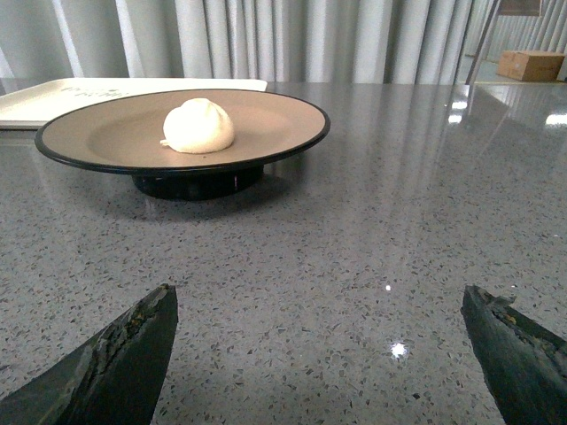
does the tool need to go right to center on the plate at x=112, y=136
Write 1 for yes and 0 for no.
0
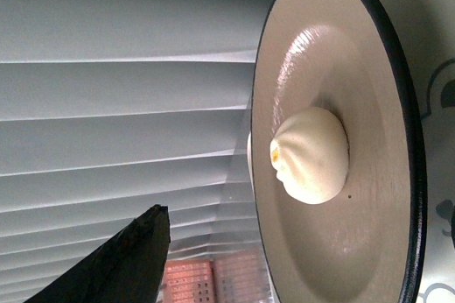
does the tool need to go right to center on the plate at x=344, y=256
Write 1 for yes and 0 for no.
1
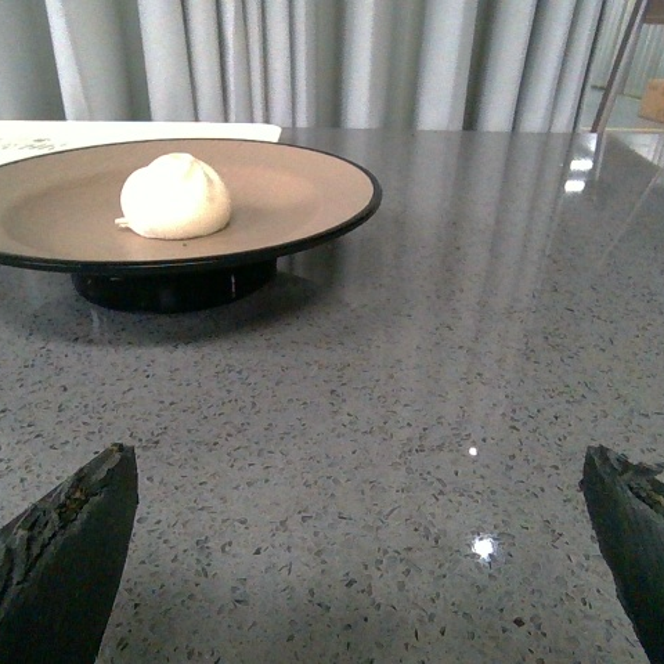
does the tool need to go right to center on the plate at x=40, y=213
Write 1 for yes and 0 for no.
0
